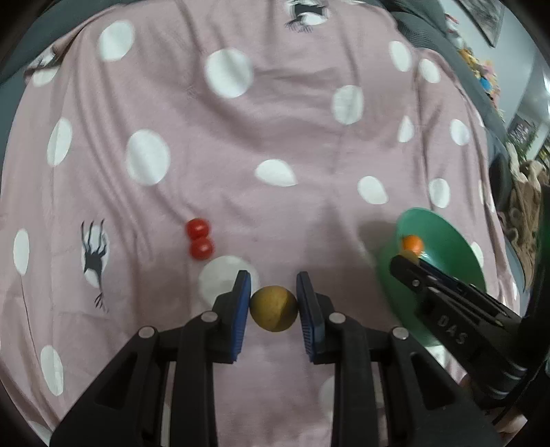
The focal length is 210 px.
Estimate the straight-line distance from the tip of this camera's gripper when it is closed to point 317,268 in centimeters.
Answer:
14.0

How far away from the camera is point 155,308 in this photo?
192 millimetres

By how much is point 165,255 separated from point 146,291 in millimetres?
52

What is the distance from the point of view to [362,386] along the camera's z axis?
0.141 ft

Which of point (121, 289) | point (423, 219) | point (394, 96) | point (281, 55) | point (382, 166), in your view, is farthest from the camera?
point (382, 166)

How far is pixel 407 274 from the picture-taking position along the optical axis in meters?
0.132

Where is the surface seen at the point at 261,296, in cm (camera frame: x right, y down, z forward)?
(-0.7, 3.8, 10.7)

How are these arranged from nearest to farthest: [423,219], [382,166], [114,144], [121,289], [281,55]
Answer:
1. [121,289]
2. [114,144]
3. [281,55]
4. [423,219]
5. [382,166]

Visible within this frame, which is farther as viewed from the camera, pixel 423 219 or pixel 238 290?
pixel 423 219

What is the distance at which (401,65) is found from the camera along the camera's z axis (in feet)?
0.869

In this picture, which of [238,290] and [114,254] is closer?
[238,290]

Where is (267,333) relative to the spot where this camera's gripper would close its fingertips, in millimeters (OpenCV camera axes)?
(-8, 79, 70)

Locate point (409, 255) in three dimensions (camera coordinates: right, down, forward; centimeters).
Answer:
(12.3, 2.8, 16.5)

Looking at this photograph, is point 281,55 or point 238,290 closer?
point 238,290

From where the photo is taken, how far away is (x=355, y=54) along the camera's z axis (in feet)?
0.786

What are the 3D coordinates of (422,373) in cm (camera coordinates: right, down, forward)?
(5.1, 5.1, 4.5)

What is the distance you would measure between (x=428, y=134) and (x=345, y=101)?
0.873 feet

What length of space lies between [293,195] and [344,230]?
86 millimetres

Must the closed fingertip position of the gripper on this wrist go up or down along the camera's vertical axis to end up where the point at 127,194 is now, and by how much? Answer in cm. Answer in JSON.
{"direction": "up", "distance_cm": 7.3}

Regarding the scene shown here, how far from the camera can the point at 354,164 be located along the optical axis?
0.383 metres

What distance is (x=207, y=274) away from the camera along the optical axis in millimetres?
233

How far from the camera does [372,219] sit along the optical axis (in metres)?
0.343

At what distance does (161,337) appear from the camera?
6.6 centimetres

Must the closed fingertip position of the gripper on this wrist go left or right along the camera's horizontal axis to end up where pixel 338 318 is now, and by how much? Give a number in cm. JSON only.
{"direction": "right", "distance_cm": 2.6}

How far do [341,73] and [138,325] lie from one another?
43.0 cm

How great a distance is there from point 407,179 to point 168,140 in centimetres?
47.9

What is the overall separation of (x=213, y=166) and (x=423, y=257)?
37.2 cm
